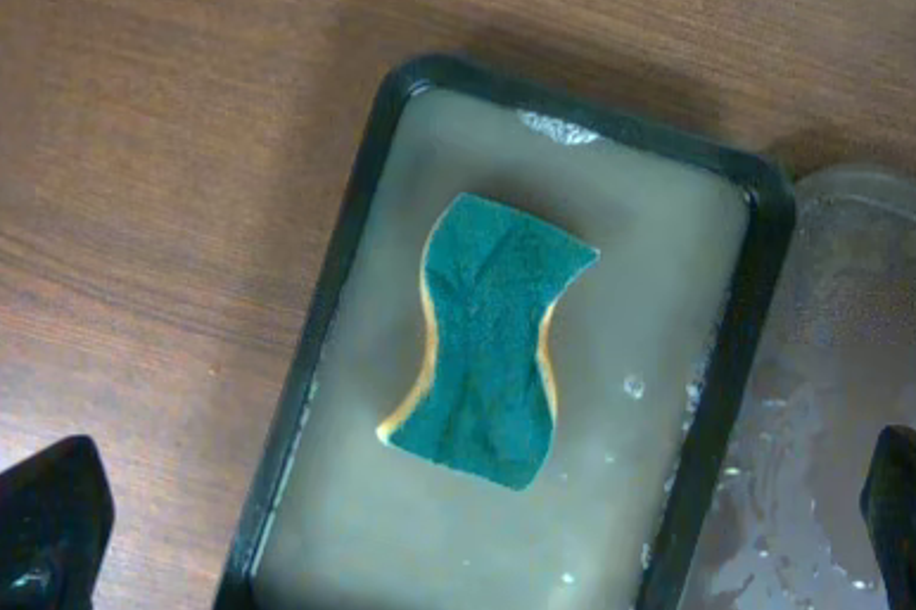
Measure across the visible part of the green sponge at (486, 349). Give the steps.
Actual span ≈ 11.1 cm
Endpoints: (456, 468), (522, 215)
Span in the image = √((522 − 456)² + (468 − 215)²) = 261 px
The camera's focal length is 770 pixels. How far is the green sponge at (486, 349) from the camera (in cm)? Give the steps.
Distance from the camera = focal length × actual span / span in the image = 770 × 11.1 / 261 = 32.7 cm
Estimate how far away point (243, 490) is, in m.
0.35
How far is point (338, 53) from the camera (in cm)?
37.2
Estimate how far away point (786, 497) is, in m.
0.36
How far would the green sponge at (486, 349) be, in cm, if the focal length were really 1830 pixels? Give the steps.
Distance from the camera = focal length × actual span / span in the image = 1830 × 11.1 / 261 = 77.8 cm
